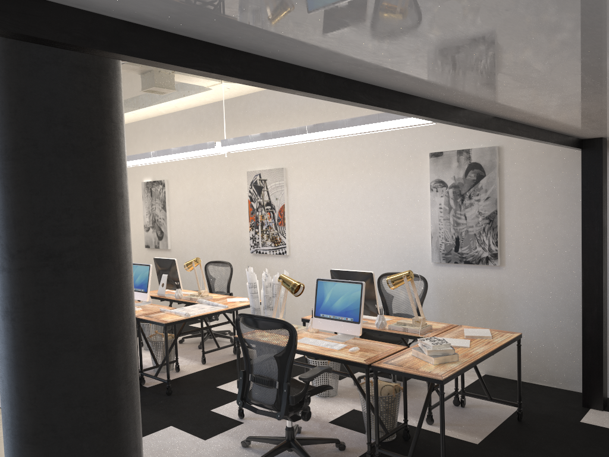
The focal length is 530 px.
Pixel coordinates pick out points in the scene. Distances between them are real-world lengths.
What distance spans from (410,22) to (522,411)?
383cm

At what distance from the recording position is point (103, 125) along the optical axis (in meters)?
2.03

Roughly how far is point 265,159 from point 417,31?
6025 mm

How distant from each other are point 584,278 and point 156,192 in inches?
272

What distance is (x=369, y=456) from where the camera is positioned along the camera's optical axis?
11.9ft

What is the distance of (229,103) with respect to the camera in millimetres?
7811

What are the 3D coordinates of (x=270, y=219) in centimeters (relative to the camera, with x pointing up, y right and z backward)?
(24, -48, -734)

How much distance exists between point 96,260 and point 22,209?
312mm

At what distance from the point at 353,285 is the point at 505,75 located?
239 centimetres

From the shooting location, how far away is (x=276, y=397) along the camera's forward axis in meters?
3.54

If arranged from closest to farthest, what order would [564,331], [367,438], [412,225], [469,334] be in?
[367,438], [469,334], [564,331], [412,225]

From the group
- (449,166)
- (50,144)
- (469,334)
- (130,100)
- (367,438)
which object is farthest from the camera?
(130,100)

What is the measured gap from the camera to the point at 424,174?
18.9 ft

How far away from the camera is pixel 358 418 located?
4454mm

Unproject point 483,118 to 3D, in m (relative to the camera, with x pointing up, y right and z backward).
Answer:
(0.64, 0.98, -2.88)

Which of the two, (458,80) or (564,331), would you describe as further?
(564,331)

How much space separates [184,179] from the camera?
8.67 meters

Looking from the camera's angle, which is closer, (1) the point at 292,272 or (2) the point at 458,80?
(2) the point at 458,80

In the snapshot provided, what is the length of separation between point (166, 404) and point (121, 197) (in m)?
3.34

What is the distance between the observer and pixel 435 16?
4.37 ft

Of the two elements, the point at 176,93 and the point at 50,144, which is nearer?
the point at 50,144

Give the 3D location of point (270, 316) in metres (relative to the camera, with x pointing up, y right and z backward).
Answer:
(-0.84, -0.36, -5.59)

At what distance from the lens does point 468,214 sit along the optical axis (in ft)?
17.8
